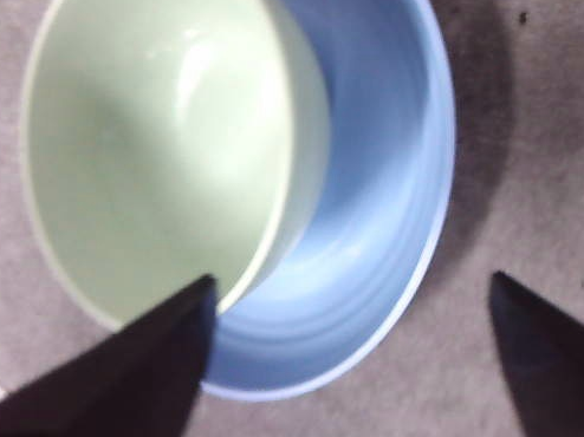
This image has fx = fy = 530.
to point at the bowl located at (174, 117) how must the gripper move in left right and up down
A rough figure will do.
=> 0.08 m to the left, 0.00 m up.
How far is the bowl located at (174, 117) beyond where the jaws currently end, along the gripper axis? A rough figure will do.
=> 0.13 m.
